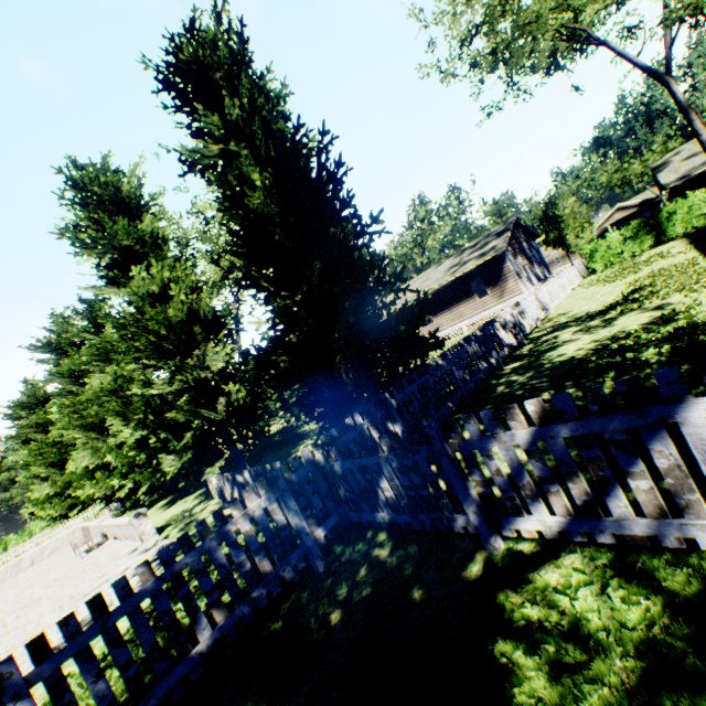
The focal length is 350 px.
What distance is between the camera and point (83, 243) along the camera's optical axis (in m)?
12.0

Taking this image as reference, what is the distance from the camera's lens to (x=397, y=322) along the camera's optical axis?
9992 millimetres

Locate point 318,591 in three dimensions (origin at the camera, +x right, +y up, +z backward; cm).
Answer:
(-42, -286, -423)

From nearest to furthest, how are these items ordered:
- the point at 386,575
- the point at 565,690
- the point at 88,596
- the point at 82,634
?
the point at 565,690, the point at 82,634, the point at 386,575, the point at 88,596

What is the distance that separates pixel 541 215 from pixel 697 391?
118 feet

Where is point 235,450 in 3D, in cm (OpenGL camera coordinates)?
(-458, -381, -1377)

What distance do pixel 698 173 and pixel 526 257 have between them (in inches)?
427

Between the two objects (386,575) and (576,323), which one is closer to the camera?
(386,575)

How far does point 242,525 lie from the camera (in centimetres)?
420

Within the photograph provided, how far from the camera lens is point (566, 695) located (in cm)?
203

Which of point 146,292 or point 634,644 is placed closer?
point 634,644

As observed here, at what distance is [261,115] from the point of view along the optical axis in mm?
8922

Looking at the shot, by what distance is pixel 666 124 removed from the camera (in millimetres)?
78062

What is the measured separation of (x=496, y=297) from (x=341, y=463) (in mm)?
24200

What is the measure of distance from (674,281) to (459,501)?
36.5 ft

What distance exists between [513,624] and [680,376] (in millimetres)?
2090

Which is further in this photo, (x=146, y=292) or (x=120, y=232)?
(x=146, y=292)

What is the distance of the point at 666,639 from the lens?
6.64 ft

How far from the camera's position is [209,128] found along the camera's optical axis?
8.54 metres

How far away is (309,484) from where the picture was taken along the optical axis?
4973 millimetres

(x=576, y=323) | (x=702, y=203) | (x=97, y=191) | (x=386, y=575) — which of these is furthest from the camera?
(x=702, y=203)

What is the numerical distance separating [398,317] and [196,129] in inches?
291

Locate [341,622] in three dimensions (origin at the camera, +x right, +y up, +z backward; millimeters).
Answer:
(-116, -2698, -3531)
